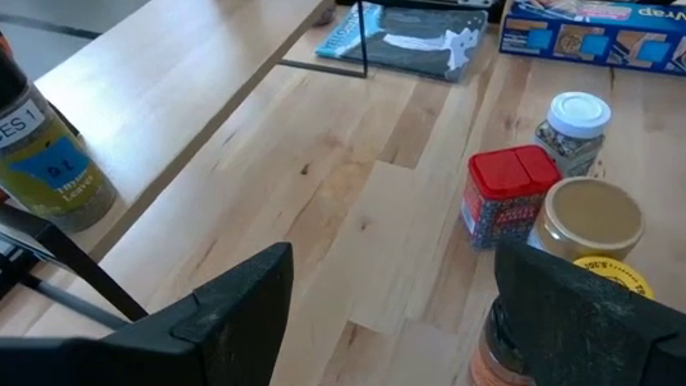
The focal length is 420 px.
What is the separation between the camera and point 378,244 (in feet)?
1.287

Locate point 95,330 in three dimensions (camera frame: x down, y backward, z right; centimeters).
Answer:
(12.1, -36.8, -21.8)

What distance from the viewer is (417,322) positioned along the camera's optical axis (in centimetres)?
34.1

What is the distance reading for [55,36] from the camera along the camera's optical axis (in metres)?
2.533

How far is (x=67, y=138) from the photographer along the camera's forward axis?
0.728 ft

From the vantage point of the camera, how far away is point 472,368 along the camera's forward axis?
0.965 feet

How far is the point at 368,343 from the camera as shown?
33.5cm

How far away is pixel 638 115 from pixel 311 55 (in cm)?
43.1

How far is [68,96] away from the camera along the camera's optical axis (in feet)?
1.126

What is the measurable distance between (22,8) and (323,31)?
327.6 centimetres

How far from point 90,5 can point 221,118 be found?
3.170 meters

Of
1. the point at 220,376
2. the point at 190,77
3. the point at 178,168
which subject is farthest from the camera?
the point at 190,77

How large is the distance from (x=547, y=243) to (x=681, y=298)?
0.527 feet

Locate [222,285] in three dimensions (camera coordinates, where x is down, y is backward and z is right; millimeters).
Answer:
(18, -80, -23)

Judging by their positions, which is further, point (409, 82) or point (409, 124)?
point (409, 82)

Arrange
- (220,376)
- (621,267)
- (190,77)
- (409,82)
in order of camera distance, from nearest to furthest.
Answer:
(220,376)
(621,267)
(190,77)
(409,82)

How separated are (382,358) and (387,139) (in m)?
0.249

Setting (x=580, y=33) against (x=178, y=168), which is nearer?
(x=178, y=168)

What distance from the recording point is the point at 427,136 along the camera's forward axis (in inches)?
18.86

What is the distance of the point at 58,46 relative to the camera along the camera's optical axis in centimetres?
244.5

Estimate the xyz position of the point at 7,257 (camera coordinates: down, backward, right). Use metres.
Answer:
(0.062, -0.400, -0.322)

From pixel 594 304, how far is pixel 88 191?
0.841 feet
